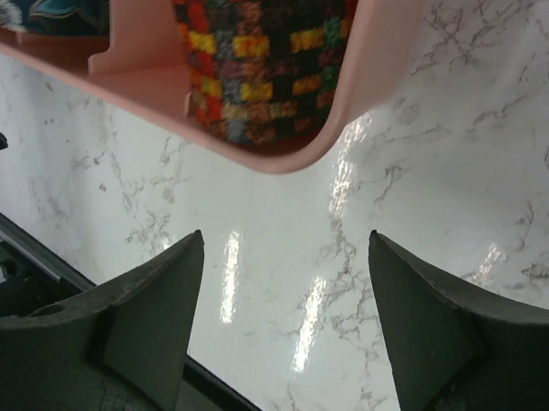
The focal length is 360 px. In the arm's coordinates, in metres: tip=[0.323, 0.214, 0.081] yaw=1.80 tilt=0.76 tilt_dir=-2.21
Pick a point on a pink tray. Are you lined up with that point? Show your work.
Pink tray: at (137, 71)
Spot straight below the gripper: (345, 199)
Gap right in the picture ≈ -0.082 m
Gap up in the picture ≈ 0.070 m
Picture right, in the arm's axes = (cos(yaw), sin(yaw)) = (cos(1.80), sin(1.80)) = (-0.227, 0.974)
Picture up, in the arm's axes = (-sin(yaw), cos(yaw)) = (-0.974, -0.227)
Move = gap right · picture right + gap up · picture up = -0.082 · (-0.227, 0.974) + 0.070 · (-0.974, -0.227) = (-0.050, -0.096) m
Target = tip + move = (0.323, 0.214) + (-0.050, -0.096) = (0.273, 0.118) m
Distance to move = √((-0.050)² + (-0.096)²) = 0.108 m
Lined up (within 0.02 m)? 0.108 ≥ 0.02, so no
